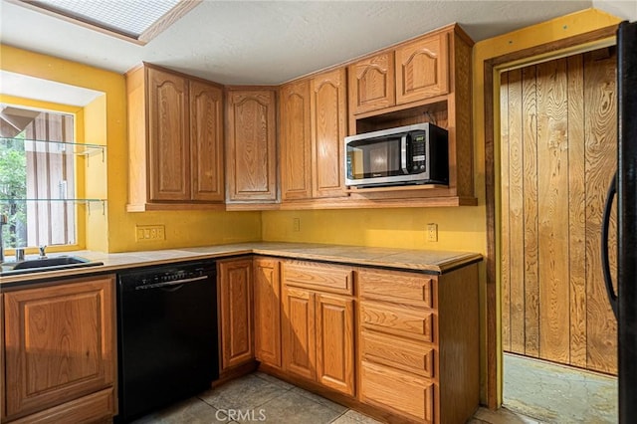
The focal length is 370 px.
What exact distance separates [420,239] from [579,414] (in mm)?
1334

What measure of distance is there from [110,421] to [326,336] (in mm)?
1284

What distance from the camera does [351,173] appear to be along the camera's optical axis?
2.35 metres

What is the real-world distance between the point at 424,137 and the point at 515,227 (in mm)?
1549

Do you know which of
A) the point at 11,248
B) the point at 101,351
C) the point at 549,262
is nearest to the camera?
the point at 101,351

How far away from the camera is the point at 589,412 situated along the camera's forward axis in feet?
7.00

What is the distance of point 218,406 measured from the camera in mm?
2246

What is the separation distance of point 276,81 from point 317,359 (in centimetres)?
208

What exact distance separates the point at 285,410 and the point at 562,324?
215 centimetres

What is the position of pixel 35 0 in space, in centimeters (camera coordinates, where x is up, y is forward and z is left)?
(102, 176, 136)

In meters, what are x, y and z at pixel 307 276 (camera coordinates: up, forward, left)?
(-0.41, 2.34, 0.07)

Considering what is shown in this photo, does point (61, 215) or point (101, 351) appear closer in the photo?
point (101, 351)

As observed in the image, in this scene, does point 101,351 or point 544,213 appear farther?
point 544,213

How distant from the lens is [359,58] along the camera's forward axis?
2.44m

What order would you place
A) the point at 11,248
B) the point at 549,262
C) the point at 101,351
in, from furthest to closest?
the point at 549,262 > the point at 11,248 > the point at 101,351

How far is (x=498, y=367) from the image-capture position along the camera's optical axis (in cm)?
221

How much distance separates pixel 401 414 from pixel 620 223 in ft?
4.58

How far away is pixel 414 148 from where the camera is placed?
203cm

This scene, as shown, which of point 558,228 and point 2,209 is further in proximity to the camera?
point 558,228

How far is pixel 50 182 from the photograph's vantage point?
259 cm

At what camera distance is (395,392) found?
192cm

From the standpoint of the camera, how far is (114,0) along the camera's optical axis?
69.2 inches

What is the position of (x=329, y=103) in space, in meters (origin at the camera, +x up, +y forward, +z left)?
(0.78, 2.61, -0.08)
